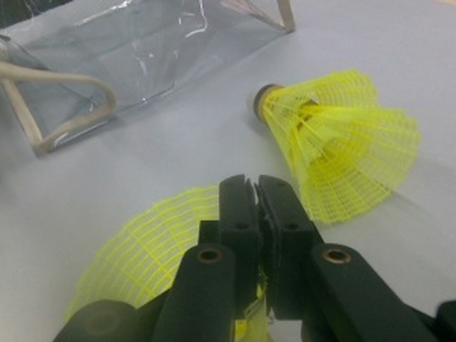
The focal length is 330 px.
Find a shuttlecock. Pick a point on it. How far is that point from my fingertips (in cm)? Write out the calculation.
Where the fingertips would meet: pixel (249, 207), depth ≈ 11.2 cm
Shuttlecock: pixel (347, 140), depth ≈ 19.0 cm
Forward = object depth - fingertip depth = 19.0 - 11.2 = 7.8 cm
Right of the fingertips ≈ 6.3 cm
Down from the fingertips ≈ -3.3 cm
Distance = √(forward² + right² + down²) = √(7.8² + 6.3² + (-3.3)²) = 10.6 cm
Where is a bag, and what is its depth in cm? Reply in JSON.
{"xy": [75, 52], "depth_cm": 33.8}
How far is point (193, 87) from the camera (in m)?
0.27
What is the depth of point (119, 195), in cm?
21.2
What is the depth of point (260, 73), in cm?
27.0
